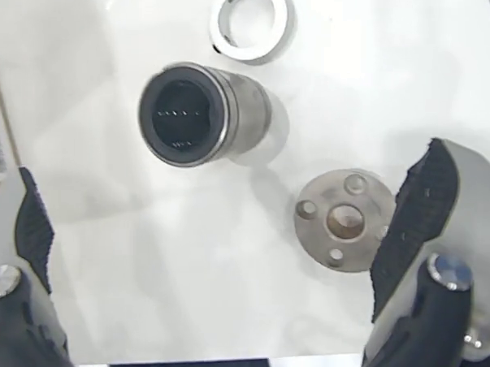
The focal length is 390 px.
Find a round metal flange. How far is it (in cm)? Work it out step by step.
Pixel: (342, 213)
Edge pixels: (319, 262), (362, 170)
Size in the image = √((362 - 319)² + (262 - 170)²) = 102 px
Physical size ≈ 5.7 cm
Distance from the camera = focal length × physical size / size in the image = 390 × 5.7 / 102 = 21.8 cm
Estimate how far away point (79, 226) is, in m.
0.32
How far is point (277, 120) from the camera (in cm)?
24.1
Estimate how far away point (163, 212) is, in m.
0.28
